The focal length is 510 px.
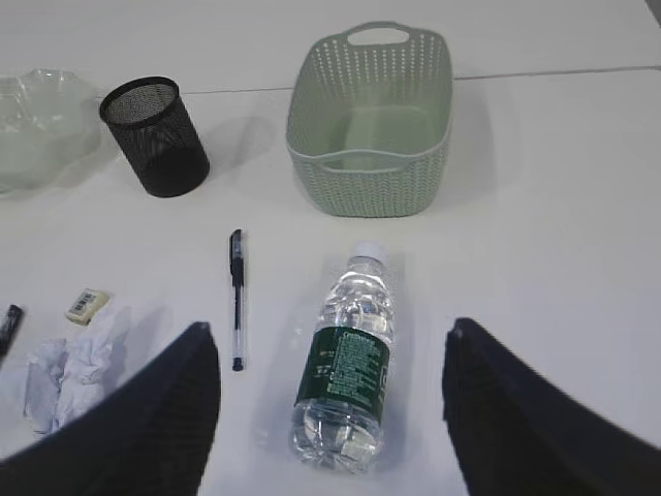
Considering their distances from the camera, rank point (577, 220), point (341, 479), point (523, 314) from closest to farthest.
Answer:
point (341, 479) → point (523, 314) → point (577, 220)

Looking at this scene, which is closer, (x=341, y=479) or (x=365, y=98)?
(x=341, y=479)

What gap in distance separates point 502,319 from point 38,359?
37.3cm

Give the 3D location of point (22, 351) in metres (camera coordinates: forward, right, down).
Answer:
(0.464, -0.282, 0.112)

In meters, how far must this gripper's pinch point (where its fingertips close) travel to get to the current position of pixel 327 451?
0.231

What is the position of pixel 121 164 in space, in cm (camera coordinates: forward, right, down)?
(62.0, -25.7, -7.8)

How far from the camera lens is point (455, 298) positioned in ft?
1.427

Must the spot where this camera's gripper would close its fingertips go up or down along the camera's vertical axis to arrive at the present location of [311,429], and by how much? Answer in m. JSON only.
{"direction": "down", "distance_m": 0.103}

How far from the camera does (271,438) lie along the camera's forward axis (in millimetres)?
381

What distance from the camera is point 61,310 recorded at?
0.489 m

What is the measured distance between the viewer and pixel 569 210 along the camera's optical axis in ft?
1.560

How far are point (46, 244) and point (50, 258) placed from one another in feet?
0.076

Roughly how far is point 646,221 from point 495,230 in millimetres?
129

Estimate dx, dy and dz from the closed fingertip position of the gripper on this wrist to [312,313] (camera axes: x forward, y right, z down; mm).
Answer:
(324, -17, 49)

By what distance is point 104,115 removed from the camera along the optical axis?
515 millimetres

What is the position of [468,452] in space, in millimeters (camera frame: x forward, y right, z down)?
(102, 27, 45)

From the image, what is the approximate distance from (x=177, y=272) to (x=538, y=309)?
33.2 centimetres

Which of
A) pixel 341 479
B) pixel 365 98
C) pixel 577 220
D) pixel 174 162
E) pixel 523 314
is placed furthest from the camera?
pixel 365 98

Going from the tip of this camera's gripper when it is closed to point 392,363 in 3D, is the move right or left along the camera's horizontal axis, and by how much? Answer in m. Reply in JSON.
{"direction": "right", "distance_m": 0.049}

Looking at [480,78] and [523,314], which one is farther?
[480,78]

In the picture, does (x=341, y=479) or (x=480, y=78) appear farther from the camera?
(x=480, y=78)

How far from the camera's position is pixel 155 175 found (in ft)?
1.785

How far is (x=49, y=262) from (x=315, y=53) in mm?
357

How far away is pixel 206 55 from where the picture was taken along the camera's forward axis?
0.757 meters

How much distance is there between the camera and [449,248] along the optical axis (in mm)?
469

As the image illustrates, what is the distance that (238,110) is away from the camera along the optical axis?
658 millimetres

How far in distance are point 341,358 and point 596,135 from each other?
1.222 ft
